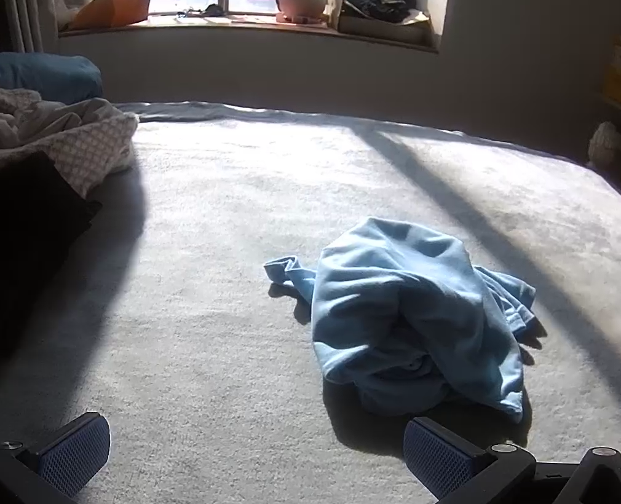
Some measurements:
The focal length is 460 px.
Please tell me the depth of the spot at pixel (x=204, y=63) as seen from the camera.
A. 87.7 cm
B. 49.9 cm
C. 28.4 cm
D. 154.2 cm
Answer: D. 154.2 cm
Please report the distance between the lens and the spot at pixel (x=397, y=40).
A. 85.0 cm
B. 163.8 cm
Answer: B. 163.8 cm
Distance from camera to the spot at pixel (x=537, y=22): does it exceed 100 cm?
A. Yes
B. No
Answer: A. Yes
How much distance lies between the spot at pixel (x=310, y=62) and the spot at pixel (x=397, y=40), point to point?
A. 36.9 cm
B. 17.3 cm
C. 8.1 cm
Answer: A. 36.9 cm
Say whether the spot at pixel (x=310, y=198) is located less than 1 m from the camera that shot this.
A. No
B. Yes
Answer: B. Yes
